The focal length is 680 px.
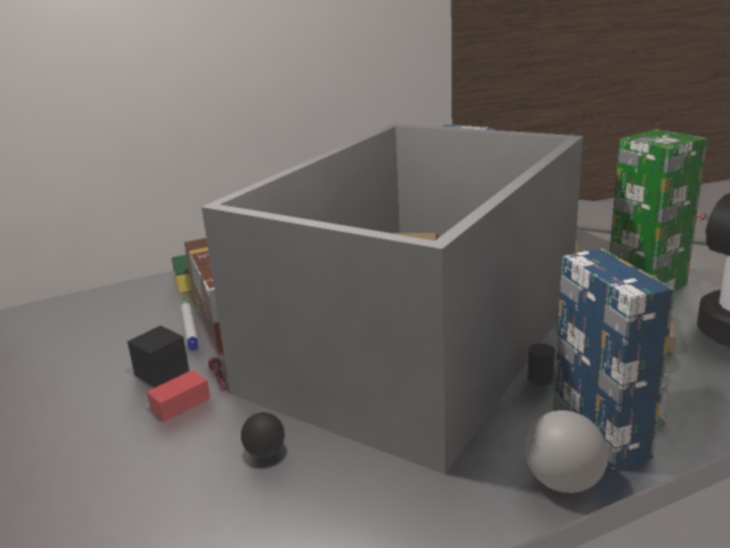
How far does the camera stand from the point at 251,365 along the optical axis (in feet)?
2.337

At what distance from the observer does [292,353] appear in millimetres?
671

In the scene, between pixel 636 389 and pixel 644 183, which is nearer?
pixel 636 389

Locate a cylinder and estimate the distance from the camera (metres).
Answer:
(540, 364), 0.731 metres

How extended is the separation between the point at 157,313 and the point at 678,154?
2.302 feet

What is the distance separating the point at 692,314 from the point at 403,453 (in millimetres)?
446

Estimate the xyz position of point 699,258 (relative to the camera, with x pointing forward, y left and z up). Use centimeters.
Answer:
(183.3, -87.3, 4.2)

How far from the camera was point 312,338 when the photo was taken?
25.49 inches

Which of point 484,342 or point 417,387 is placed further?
point 484,342

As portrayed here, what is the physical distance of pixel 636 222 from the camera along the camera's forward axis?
2.914 ft

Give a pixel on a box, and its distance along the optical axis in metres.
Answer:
[612, 351], 0.585 metres

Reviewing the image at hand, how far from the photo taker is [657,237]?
86.8cm

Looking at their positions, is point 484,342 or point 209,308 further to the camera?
point 209,308

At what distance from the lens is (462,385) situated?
62.1cm

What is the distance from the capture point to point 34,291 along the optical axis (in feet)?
3.841

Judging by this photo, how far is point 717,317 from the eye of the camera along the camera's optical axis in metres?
0.791

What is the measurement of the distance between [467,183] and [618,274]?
1.153 feet

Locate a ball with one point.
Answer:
[565,451]

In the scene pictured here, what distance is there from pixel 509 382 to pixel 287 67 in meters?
0.756

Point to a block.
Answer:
(178, 395)

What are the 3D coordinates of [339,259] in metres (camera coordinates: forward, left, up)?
(0.591, 0.022, 0.013)
